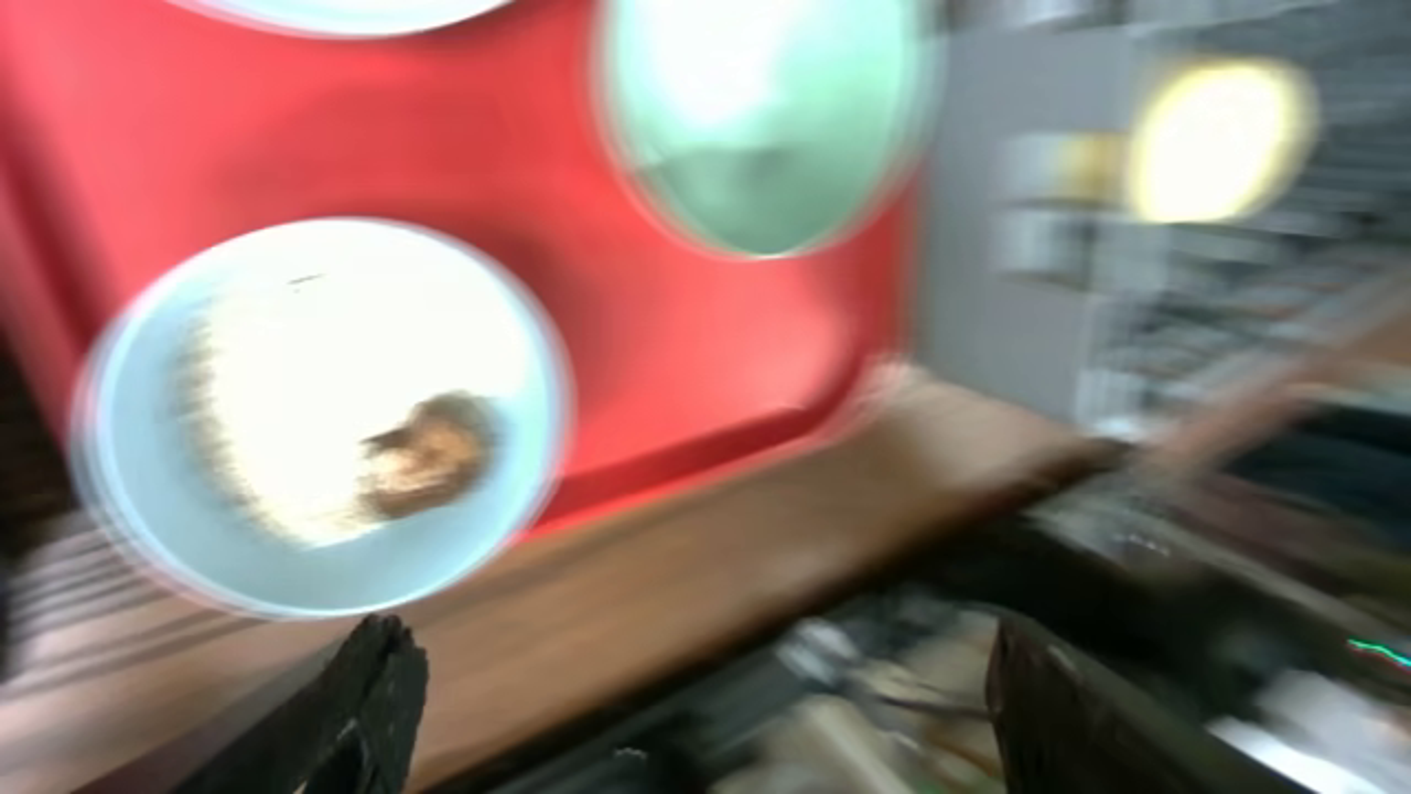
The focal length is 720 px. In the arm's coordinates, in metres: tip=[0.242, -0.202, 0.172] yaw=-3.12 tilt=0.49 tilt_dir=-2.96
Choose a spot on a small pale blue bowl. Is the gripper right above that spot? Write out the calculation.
Small pale blue bowl: pixel (173, 521)
Spot straight below the gripper: (459, 324)
Offset right in the image ≈ -0.088 m
Offset up in the image ≈ -0.042 m
Image right, in the arm's axes = (cos(yaw), sin(yaw)) = (cos(-3.12), sin(-3.12)) = (-1.000, -0.022)
Image up, in the arm's axes = (-sin(yaw), cos(yaw)) = (0.022, -1.000)
Move = offset right · image right + offset up · image up = -0.088 · (-1.000, -0.022) + (-0.042) · (0.022, -1.000) = (0.087, 0.044) m
Goal = tip + move = (0.242, -0.202) + (0.087, 0.044) = (0.329, -0.158) m
Length of the move = √(0.087² + 0.044²) = 0.097 m
Lined up (within 0.02 m)? 0.097 ≥ 0.02, so no
